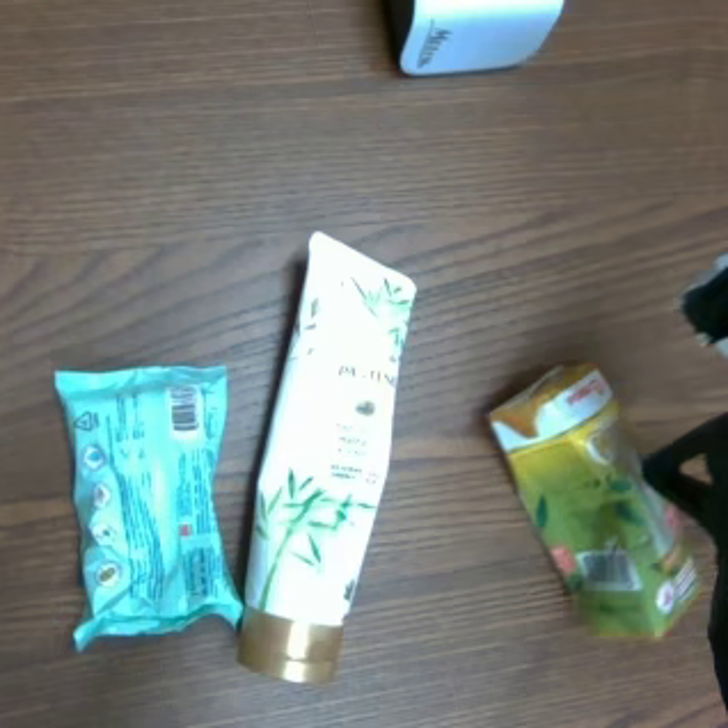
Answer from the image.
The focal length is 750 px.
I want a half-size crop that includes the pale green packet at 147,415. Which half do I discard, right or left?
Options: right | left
right
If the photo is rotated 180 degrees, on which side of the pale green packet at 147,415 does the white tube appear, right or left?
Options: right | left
left
